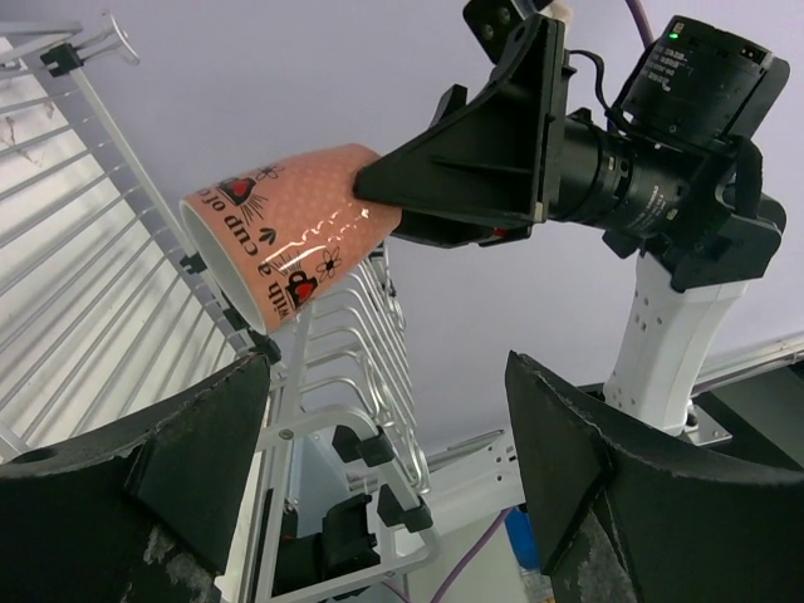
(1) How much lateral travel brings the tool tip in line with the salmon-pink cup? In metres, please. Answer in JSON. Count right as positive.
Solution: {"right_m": -0.044}
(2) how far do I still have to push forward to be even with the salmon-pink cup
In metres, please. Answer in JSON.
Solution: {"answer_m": 0.071}
